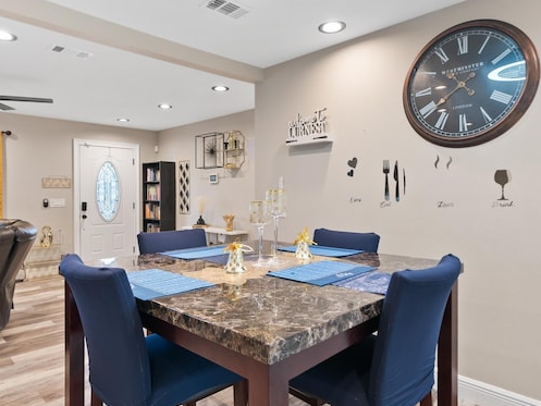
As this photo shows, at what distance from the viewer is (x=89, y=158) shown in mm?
6169

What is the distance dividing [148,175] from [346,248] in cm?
517

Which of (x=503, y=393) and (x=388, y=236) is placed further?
(x=388, y=236)

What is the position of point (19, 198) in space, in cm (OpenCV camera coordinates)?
(-361, -6, 546)

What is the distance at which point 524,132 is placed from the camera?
2.08 meters

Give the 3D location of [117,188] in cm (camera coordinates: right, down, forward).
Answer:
(-262, -24, 651)

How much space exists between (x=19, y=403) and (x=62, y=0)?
2385 millimetres

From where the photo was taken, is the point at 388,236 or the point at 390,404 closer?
the point at 390,404

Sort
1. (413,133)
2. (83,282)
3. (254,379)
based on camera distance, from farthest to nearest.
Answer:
(413,133), (83,282), (254,379)

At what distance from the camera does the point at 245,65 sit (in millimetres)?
3365

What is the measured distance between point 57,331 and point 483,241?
3443 mm

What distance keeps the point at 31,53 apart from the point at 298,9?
7.38 ft

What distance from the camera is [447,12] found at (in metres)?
2.36

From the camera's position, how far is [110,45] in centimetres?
264

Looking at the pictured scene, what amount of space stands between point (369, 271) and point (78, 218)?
566 cm

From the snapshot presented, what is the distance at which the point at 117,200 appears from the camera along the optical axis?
6505 mm

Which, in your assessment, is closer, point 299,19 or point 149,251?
point 149,251

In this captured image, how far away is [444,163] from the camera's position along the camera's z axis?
7.79 ft

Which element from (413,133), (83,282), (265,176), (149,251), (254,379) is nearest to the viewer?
(254,379)

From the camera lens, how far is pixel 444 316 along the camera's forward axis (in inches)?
61.1

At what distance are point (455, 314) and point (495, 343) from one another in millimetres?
929

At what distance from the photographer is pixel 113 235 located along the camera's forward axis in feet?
21.2

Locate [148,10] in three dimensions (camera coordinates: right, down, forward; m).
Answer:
(-0.77, -1.22, 2.42)
